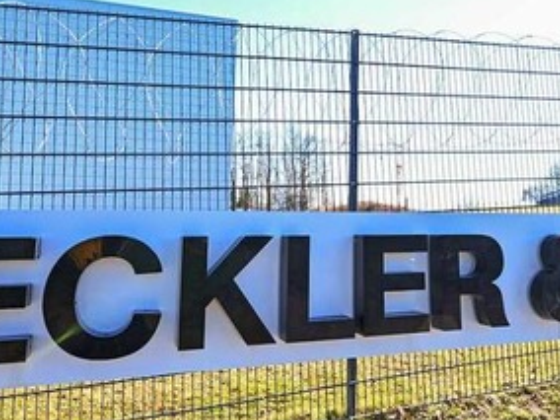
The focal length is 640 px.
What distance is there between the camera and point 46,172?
362cm

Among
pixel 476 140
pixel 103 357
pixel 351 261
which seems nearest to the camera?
pixel 103 357

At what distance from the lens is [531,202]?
4.92m

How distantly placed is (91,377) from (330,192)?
6.49 ft

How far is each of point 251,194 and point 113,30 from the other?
134 cm

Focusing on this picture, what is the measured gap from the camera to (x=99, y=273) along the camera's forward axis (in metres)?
3.09

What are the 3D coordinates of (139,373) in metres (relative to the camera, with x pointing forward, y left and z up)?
(3.12, 0.67, -0.76)

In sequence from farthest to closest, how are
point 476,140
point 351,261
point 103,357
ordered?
point 476,140
point 351,261
point 103,357

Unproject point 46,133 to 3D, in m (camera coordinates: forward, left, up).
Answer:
(3.66, 1.35, 0.45)

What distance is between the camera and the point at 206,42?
4.16 meters

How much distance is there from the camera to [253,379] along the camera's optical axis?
537 centimetres

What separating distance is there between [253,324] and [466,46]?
9.22 ft

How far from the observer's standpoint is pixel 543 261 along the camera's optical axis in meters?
4.07

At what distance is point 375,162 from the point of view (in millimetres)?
4429

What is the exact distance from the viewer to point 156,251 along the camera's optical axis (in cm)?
318

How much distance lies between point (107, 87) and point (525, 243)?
275 centimetres

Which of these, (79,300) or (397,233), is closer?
(79,300)

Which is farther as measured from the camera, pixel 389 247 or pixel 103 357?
pixel 389 247

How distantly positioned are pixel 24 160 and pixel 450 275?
2.51 metres

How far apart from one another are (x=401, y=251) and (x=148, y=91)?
180cm

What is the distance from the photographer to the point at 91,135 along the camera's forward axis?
3738 millimetres

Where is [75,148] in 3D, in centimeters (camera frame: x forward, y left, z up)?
(370, 119, 36)

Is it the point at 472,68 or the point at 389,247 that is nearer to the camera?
the point at 389,247
